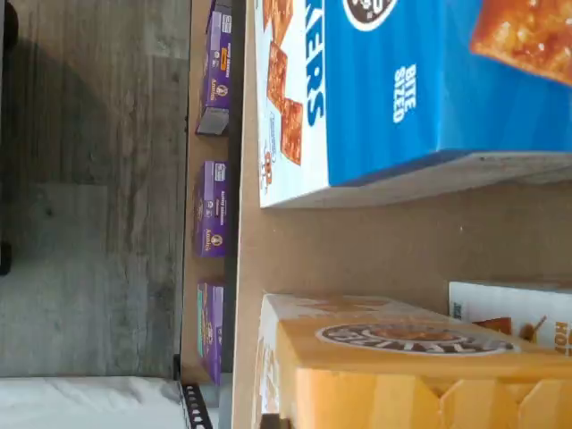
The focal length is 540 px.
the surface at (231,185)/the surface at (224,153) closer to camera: the surface at (231,185)
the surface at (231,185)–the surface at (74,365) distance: 29.7 inches
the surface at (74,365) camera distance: 38.2 inches
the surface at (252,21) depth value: 12.9 inches
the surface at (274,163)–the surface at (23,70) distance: 34.4 inches
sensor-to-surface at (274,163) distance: 11.0 inches
